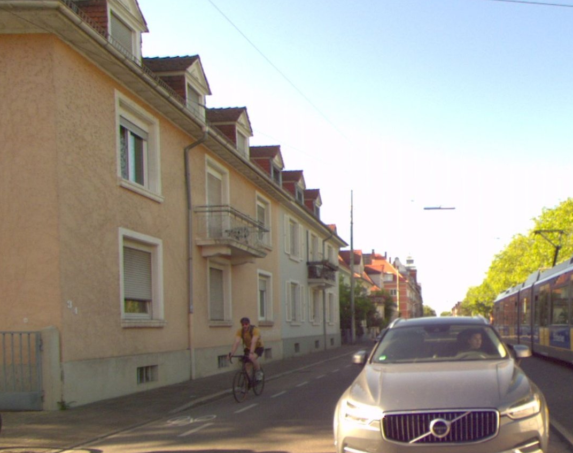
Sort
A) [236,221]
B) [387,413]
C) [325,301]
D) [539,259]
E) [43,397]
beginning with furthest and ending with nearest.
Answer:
[539,259] → [325,301] → [236,221] → [43,397] → [387,413]

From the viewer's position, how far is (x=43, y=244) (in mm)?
11150

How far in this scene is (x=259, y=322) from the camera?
2028 centimetres

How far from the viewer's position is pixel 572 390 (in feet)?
29.3

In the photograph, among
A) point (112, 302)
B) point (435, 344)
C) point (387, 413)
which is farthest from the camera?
point (112, 302)

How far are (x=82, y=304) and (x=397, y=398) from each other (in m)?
8.96

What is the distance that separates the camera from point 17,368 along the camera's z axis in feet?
34.9

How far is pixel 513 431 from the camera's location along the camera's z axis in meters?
3.34

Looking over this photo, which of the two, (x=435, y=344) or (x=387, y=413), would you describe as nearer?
(x=387, y=413)

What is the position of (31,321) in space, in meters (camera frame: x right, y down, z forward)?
(-4.59, 1.94, 10.99)

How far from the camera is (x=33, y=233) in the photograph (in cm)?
1123

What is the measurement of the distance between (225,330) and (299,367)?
3.60 meters

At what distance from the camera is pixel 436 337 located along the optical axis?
5.39 m

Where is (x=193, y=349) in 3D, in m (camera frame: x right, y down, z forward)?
(-2.54, 3.59, 15.17)

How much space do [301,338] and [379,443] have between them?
22.3 m

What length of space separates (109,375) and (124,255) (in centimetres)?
289

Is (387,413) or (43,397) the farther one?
(43,397)

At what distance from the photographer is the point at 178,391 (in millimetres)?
13310

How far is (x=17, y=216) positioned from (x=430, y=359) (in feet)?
27.8

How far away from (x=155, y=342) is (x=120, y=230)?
286cm

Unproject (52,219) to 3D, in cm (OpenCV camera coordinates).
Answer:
(-413, 1, 1118)

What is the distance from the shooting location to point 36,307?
11.0 metres
